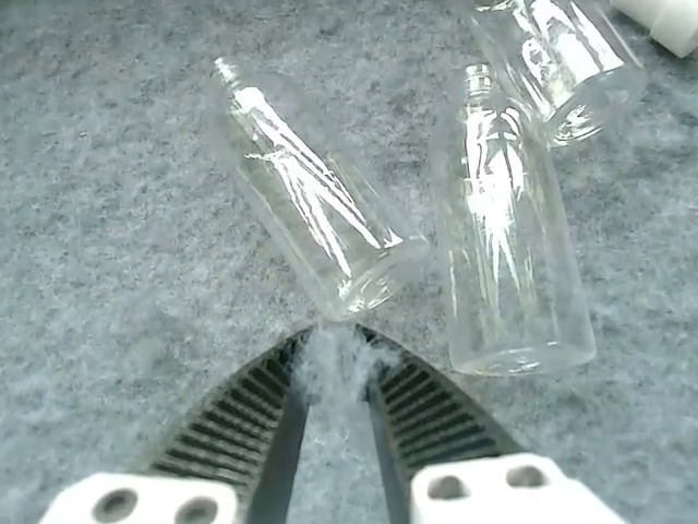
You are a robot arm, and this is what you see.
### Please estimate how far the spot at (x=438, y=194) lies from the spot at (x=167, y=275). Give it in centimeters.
About 11.0 centimeters, straight-line.

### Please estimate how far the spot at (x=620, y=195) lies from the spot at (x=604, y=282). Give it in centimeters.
About 3.7 centimeters, straight-line.

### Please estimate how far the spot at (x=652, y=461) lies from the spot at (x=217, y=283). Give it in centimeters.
About 15.8 centimeters, straight-line.

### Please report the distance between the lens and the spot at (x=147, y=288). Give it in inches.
Roughly 7.4 inches.

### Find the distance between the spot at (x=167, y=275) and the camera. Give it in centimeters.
About 18.9 centimeters from the camera.

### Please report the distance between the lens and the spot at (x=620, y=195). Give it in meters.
Approximately 0.191 meters.

